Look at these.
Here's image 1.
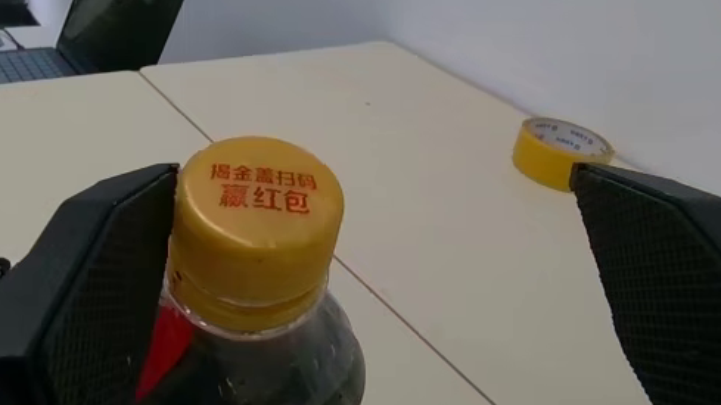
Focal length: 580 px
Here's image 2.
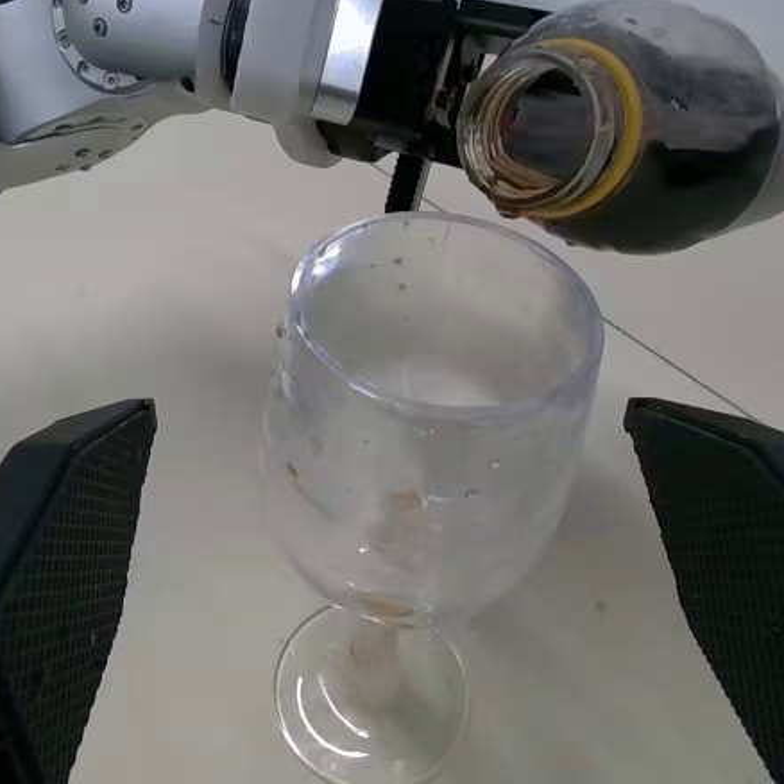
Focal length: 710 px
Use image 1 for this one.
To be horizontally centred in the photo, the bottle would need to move right.
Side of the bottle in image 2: right.
